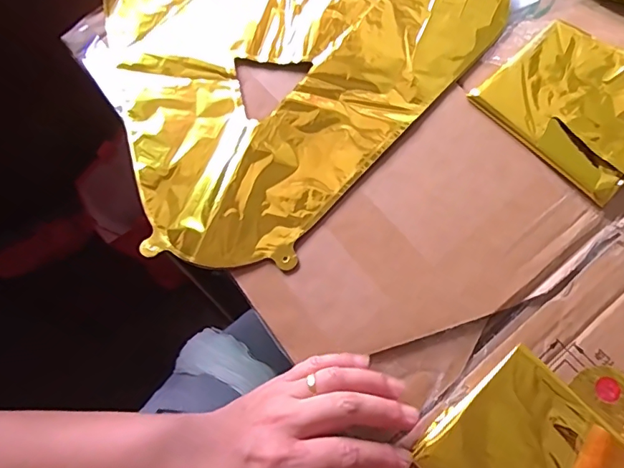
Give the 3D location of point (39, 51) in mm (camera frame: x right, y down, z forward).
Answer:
(-456, -307, 818)

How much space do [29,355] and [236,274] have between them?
44.00 inches

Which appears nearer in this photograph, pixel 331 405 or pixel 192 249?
pixel 331 405

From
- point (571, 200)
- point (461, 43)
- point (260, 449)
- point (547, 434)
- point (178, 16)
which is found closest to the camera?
point (260, 449)

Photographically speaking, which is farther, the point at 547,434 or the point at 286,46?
the point at 286,46

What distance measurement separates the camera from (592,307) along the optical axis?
325 millimetres

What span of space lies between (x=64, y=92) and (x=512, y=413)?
98.3 cm

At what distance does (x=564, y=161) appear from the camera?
1.180ft

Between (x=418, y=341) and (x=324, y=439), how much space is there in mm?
100

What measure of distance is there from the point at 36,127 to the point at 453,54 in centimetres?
92.3

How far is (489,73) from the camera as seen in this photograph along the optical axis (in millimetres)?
402

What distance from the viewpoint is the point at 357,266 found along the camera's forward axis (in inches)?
13.93

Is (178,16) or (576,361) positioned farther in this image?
(178,16)

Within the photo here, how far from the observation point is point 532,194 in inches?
14.07

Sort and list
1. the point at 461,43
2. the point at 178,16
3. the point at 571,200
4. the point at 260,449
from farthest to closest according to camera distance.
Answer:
1. the point at 178,16
2. the point at 461,43
3. the point at 571,200
4. the point at 260,449

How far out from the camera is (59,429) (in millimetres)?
309

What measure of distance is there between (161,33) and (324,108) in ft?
0.61

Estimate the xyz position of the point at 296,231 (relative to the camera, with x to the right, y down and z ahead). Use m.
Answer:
(-0.012, -0.002, 0.369)

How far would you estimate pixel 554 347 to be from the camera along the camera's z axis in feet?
1.05

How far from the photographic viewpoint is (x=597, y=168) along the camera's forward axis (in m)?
0.35

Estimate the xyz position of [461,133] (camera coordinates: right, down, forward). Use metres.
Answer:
(0.125, -0.084, 0.384)

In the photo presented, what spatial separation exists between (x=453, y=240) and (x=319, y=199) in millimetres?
108

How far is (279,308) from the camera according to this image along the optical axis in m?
0.35
